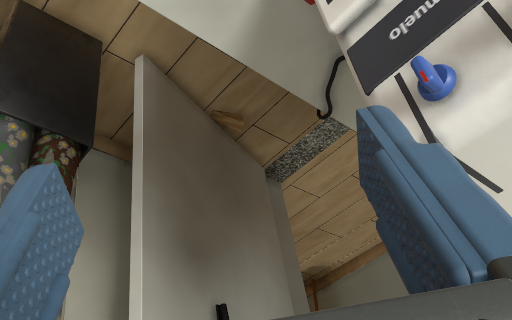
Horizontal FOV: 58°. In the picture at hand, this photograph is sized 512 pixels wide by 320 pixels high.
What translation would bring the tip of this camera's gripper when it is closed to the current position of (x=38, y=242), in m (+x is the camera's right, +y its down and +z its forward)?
(-0.045, 0.018, -0.027)

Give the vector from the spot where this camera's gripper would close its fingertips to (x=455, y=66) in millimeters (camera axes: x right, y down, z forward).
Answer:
(124, -56, 105)

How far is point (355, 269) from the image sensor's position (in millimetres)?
2733

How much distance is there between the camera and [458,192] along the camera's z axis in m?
0.100

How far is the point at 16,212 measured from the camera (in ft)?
0.402

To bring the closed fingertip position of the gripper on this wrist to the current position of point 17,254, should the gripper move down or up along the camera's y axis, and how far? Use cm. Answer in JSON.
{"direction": "down", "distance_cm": 1.8}

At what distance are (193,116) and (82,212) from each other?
1.534 feet

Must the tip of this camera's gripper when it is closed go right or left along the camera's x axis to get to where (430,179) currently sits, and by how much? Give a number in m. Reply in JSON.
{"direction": "right", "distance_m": 0.053}

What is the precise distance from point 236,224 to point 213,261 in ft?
0.809

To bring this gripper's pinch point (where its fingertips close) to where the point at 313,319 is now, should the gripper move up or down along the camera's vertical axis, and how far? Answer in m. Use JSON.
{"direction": "down", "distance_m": 0.018}

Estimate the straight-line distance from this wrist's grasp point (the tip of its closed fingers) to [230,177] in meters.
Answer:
1.458

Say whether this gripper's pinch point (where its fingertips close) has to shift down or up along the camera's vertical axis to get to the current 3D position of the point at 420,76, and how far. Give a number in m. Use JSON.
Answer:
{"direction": "up", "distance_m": 0.048}

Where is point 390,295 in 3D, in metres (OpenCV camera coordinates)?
(0.727, 0.732, 2.514)

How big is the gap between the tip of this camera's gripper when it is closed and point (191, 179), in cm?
120.9

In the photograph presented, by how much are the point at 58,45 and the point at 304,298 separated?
3.881ft

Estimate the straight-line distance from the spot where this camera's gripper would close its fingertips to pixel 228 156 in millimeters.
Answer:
1527

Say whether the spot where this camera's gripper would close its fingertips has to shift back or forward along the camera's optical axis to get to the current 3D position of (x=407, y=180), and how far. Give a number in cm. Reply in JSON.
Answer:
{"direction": "back", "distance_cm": 4.5}

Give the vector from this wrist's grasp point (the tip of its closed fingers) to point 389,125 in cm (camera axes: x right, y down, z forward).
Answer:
(5.1, -1.4, -2.2)

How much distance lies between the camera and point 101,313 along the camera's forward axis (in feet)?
4.291

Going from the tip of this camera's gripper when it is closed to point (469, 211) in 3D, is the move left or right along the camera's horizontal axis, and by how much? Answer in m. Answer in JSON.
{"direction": "right", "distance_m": 0.057}
